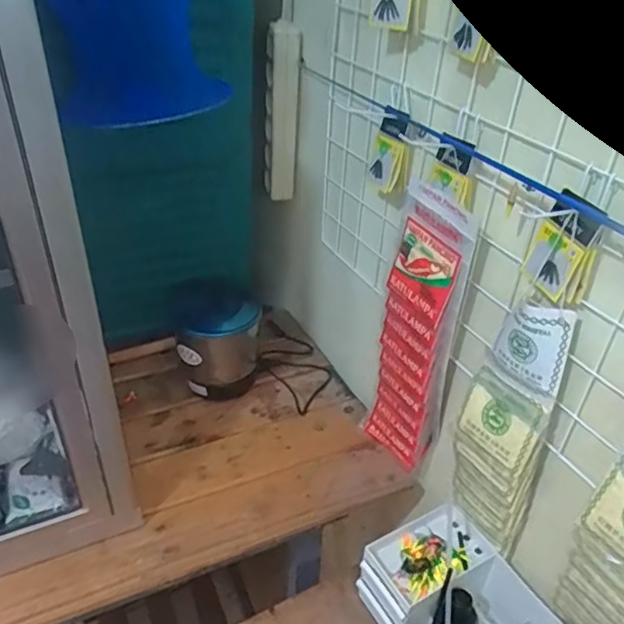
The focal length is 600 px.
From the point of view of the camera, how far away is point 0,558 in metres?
0.682

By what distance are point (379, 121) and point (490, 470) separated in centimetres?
44.0

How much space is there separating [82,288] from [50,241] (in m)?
0.058

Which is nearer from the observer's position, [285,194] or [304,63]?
[304,63]

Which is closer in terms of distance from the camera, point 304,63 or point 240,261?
point 304,63

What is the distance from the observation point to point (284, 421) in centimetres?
91.7

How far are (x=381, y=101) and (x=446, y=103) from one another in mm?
117

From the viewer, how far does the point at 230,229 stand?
1.052m

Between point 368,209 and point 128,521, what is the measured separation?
513 millimetres

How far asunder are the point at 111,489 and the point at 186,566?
5.16 inches

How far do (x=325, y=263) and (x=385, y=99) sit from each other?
1.005 ft

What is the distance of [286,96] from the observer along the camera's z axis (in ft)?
2.920

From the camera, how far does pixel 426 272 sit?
0.692 metres

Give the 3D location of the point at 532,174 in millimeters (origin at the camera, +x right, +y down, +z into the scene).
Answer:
(210, -131, 572)

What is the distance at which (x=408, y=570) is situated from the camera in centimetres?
73.2

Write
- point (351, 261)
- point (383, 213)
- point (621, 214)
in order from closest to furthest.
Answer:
point (621, 214) → point (383, 213) → point (351, 261)

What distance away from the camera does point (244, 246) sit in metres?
1.083

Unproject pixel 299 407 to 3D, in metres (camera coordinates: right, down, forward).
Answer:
(-0.020, 0.149, 0.939)

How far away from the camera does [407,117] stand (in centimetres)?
69.6

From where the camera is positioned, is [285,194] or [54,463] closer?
[54,463]

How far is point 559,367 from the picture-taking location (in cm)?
57.9

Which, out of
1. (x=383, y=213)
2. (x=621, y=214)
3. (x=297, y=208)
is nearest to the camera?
(x=621, y=214)

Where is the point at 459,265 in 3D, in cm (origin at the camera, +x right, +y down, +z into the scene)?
(15.9, -5.0, 64.7)
